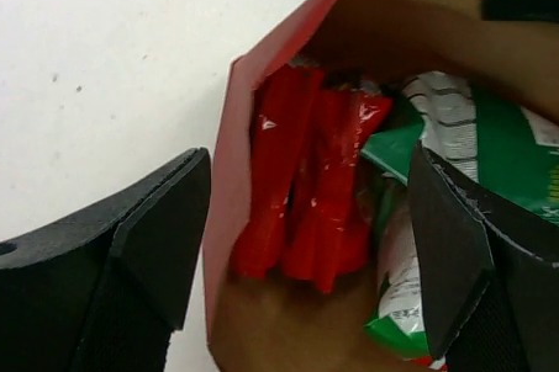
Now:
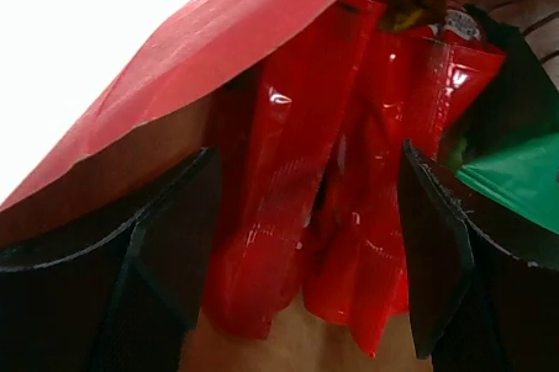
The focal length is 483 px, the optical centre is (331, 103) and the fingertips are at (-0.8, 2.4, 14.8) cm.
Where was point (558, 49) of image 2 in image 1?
[413, 94]
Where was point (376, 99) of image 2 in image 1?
[322, 128]
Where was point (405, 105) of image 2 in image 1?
[338, 130]
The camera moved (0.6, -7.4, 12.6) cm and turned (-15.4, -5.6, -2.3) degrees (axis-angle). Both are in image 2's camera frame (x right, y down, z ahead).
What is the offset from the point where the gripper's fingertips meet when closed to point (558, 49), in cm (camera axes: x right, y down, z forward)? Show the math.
Match in image 1: (413, 94)
Lens distortion: small
Without the rotation = (413, 94) rotated by (15.4, 5.6, 2.3) degrees = (470, -37)
Shift in x = 470 - 558 = -88 px
Pixels from centre = 470 - 331 = 139 px
Depth = (focal length * move right - pixels from centre * move ahead) / shift = (483 * 0.6 - 139 * 12.6) / (-88) = (289.8 - 1751.4) / (-88) = -1461.6 / (-88) = 16.6 cm
Right of the camera = (x - centre x) * depth / focal length = (558 - 331) * 16.6 / 483 = 7.8 cm
Down from the camera = (y - centre y) * depth / focal length = (49 - 103) * 16.6 / 483 = -1.9 cm
Offset = (right, down, depth) - fingertips = (7.8, -1.9, 16.6) - (-0.8, 2.4, 14.8) = (8.6, -4.3, 1.8) cm
Between the fingers? no
